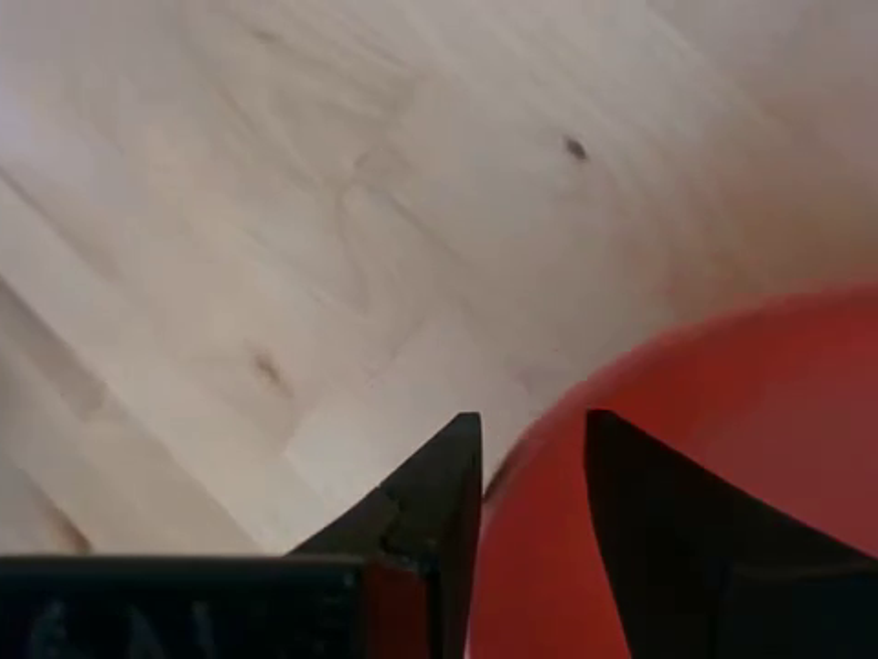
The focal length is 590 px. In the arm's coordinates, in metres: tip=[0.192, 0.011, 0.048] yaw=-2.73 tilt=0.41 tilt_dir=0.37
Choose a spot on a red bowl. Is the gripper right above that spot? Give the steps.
Red bowl: at (858, 399)
Going straight down, the gripper lands at: (601, 331)
Error right in the picture ≈ 0.062 m
Error up in the picture ≈ -0.005 m
Picture right, in the arm's axes = (cos(yaw), sin(yaw)) = (cos(-2.73), sin(-2.73)) = (-0.916, -0.400)
Picture up, in the arm's axes = (-sin(yaw), cos(yaw)) = (0.400, -0.916)
Move = error right × picture right + error up × picture up = 0.062 × (-0.916, -0.400) + (-0.005) × (0.400, -0.916) = (-0.059, -0.020) m
Goal = tip + move = (0.192, 0.011) + (-0.059, -0.020) = (0.133, -0.009) m
Distance to move = √((-0.059)² + (-0.020)²) = 0.062 m
Lined up (within 0.02 m)? 0.062 ≥ 0.02, so no
